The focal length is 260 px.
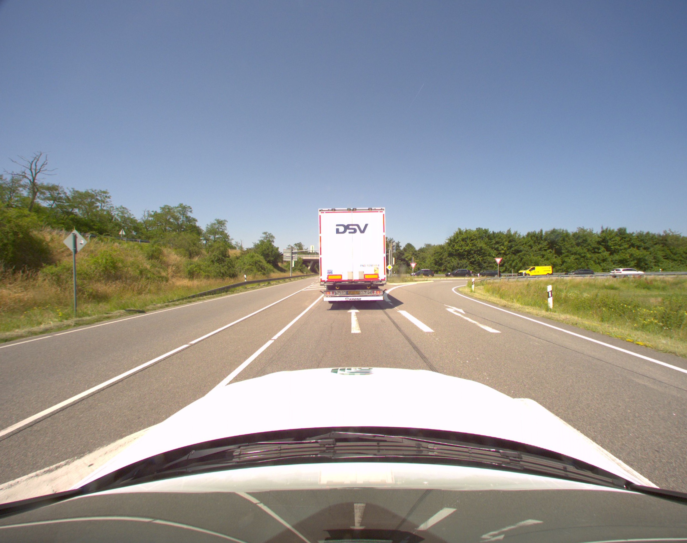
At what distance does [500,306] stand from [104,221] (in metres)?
44.7

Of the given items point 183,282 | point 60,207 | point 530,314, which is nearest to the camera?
point 530,314

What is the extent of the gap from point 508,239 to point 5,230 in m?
65.9

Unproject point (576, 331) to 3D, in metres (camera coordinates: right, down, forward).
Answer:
(5.72, 1.51, 6.44)

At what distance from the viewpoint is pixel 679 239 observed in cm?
5731

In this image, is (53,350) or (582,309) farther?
(582,309)

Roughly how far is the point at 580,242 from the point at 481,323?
218 feet

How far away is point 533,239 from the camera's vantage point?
56.1 metres

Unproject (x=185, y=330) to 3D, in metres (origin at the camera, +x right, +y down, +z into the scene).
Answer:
(-4.37, 1.61, 6.89)

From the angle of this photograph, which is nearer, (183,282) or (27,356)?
(27,356)

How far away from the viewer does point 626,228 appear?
56142mm

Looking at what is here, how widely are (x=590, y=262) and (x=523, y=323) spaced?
208ft

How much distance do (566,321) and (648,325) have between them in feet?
7.52

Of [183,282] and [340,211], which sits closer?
[340,211]

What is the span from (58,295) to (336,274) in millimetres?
13192

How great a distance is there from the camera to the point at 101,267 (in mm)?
15314

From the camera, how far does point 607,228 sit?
180 feet

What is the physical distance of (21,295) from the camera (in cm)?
1085

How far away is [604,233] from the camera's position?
176ft

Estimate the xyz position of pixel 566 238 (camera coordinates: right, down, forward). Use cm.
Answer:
(4644, -655, 5465)

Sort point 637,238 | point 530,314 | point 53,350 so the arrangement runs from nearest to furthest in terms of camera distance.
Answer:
point 53,350
point 530,314
point 637,238

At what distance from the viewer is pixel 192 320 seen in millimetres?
8504

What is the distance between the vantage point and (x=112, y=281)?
15579mm
